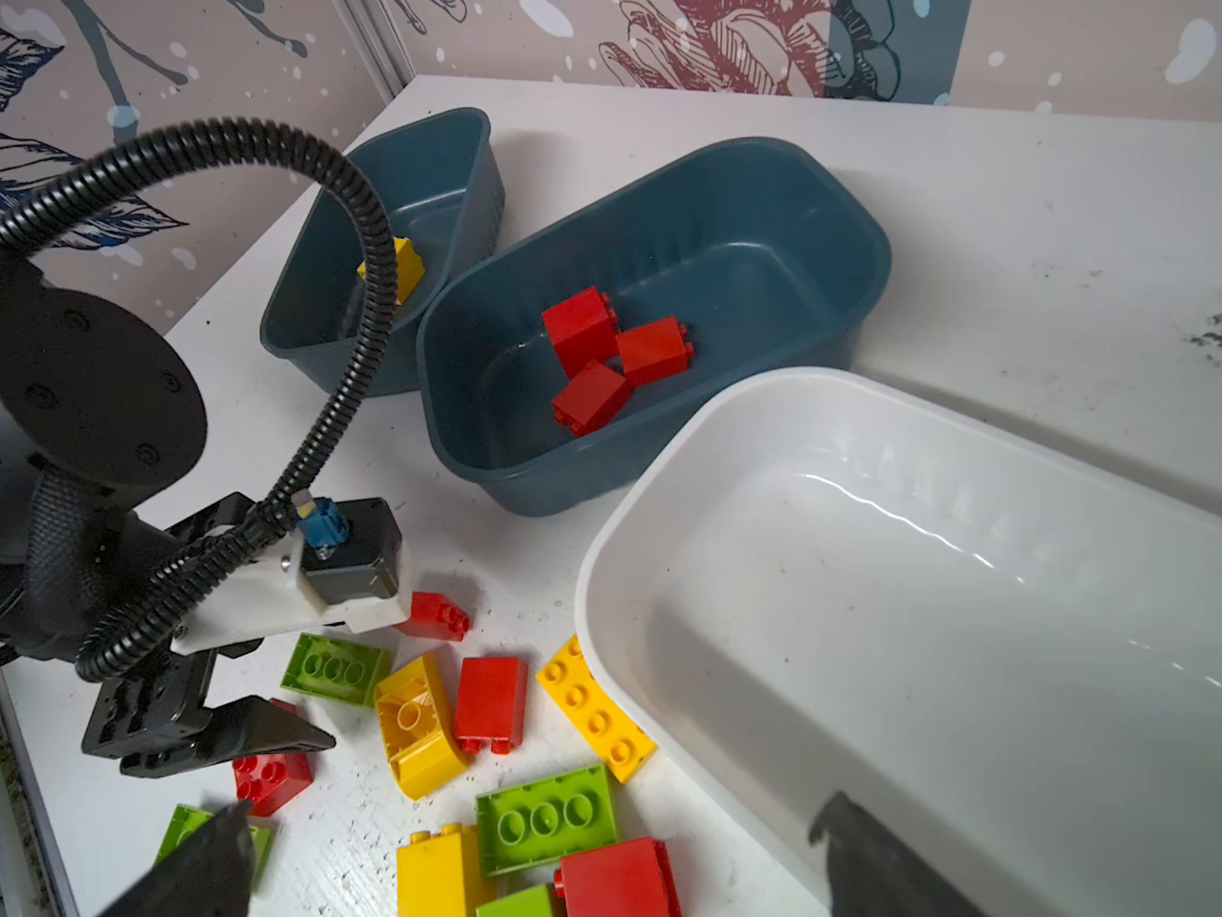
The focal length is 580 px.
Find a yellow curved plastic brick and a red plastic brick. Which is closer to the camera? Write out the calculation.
Yellow curved plastic brick: pixel (409, 699), depth ≈ 30.3 cm
Red plastic brick: pixel (614, 884), depth ≈ 21.9 cm
Depths: 21.9 < 30.3
Answer: red plastic brick
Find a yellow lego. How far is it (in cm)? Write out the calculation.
Pixel: (620, 742)
Endpoints: (555, 657), (638, 767)
Size in pixels = √((638 − 555)² + (767 − 657)²) = 138 px
True size ≈ 6.2 cm
Distance from the camera = focal length × true size ÷ size in pixels = 580 × 6.2 ÷ 138 = 26.1 cm
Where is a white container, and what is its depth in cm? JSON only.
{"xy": [894, 610], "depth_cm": 25.4}
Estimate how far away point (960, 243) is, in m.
0.33
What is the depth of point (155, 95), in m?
0.60
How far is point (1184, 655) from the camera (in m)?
0.21
